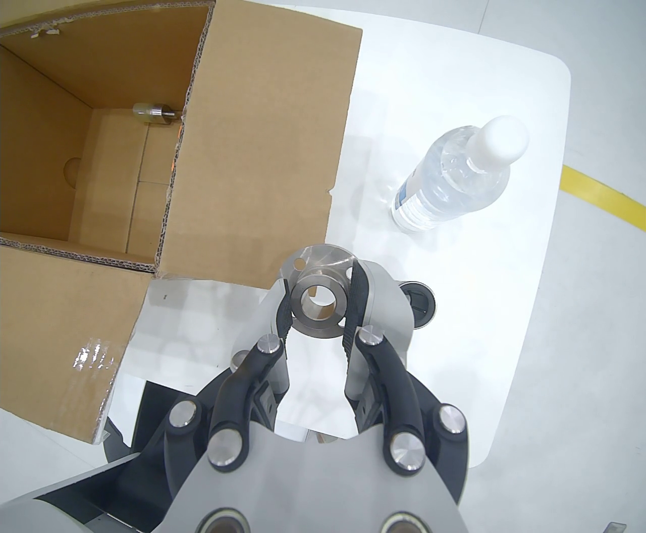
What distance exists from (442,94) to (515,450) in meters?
1.157

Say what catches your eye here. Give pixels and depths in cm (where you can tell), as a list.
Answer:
- steel flange ring [317, 298]
- clear water bottle [456, 177]
- small metal cylinder [152, 112]: 33.1 cm

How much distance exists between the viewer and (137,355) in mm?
357

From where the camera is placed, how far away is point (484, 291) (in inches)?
12.48

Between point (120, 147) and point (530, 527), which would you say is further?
point (530, 527)

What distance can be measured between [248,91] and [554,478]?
1446 mm

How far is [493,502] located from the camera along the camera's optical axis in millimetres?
845

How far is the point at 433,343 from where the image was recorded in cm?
32.1

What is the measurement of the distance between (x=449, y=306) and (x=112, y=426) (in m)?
0.901

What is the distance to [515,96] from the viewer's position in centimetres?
31.5

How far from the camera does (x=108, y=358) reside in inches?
6.30

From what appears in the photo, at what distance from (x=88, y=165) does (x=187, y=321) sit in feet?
0.981

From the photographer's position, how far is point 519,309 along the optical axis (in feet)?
1.029

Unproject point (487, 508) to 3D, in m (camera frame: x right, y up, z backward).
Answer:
(0.620, -0.881, -0.847)

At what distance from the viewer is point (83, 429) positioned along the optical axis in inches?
5.87

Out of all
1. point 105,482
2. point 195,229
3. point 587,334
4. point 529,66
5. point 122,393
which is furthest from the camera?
point 587,334

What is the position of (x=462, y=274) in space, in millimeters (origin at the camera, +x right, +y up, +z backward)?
(187, -10, -319)

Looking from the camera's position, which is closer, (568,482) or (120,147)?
(120,147)
